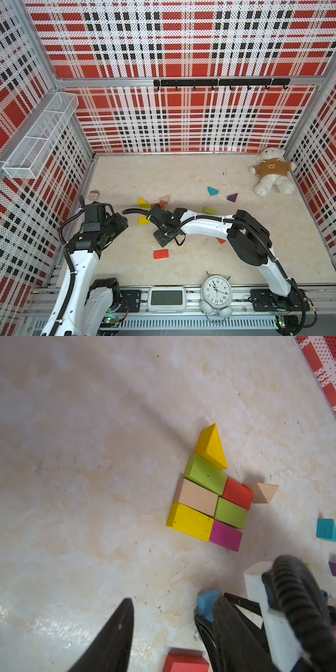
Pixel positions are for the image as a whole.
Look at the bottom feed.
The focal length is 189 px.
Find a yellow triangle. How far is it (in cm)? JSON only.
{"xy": [211, 448], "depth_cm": 23.8}
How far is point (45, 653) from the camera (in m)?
0.173
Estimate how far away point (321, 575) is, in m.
0.432
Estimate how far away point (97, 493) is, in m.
0.198
